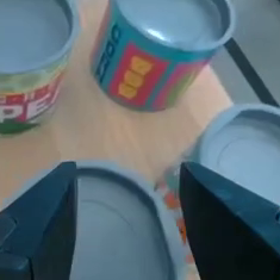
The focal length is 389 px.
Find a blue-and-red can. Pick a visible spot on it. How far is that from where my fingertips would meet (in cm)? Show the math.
Where the fingertips would meet: pixel (135, 174), depth ≈ 10.9 cm
Blue-and-red can: pixel (160, 34), depth ≈ 18.3 cm
Forward = object depth - fingertip depth = 18.3 - 10.9 = 7.4 cm
Right of the fingertips ≈ 1.9 cm
Down from the fingertips ≈ -5.4 cm
Total distance = √(forward² + right² + down²) = √(7.4² + 1.9² + (-5.4)²) = 9.4 cm
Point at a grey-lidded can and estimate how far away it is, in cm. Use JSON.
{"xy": [273, 164], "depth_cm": 16.5}
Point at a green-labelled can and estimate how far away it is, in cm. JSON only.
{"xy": [1, 42], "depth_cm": 16.9}
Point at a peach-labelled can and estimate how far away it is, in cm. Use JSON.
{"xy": [118, 238], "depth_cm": 13.3}
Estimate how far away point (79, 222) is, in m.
0.133
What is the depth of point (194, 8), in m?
0.206
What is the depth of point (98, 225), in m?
0.134
